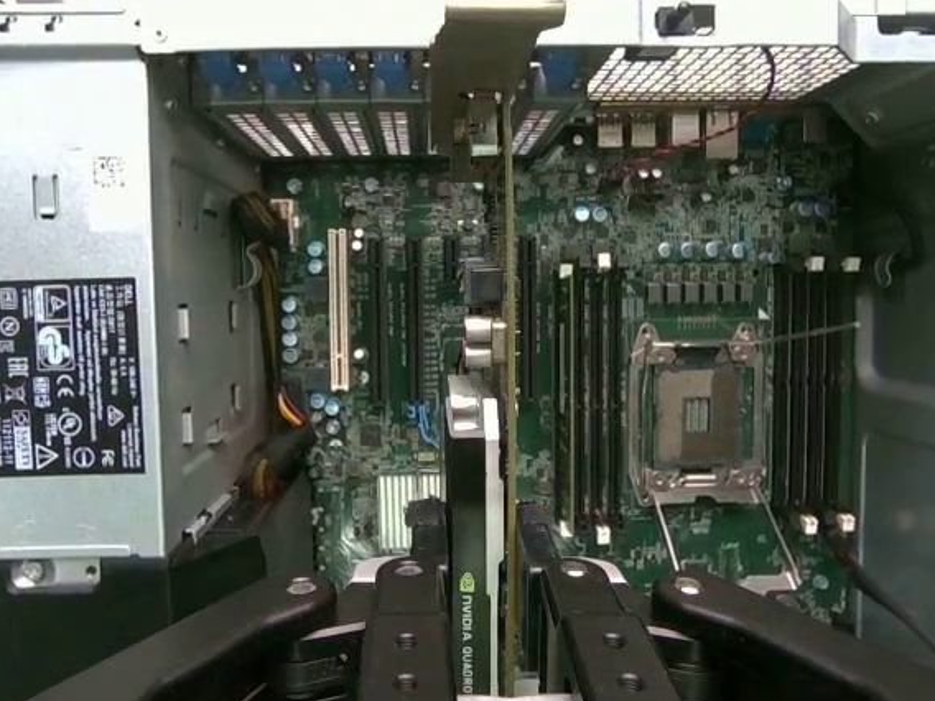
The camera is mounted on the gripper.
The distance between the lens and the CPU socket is 0.362 meters.
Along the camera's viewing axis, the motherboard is 0.358 meters out.
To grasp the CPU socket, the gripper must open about 0.078 meters.
